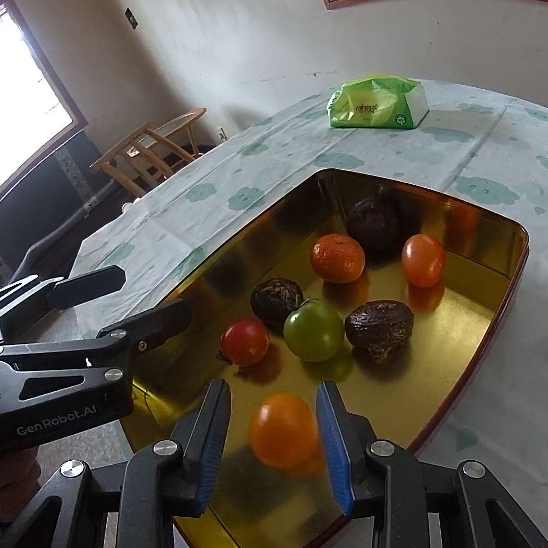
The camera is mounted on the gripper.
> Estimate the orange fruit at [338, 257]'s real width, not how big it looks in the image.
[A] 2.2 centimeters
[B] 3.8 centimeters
B
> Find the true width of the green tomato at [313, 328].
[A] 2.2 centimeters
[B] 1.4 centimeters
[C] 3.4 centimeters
C
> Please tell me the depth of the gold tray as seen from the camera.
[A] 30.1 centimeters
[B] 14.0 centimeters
B
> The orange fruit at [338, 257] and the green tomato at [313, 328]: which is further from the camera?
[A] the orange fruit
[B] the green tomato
A
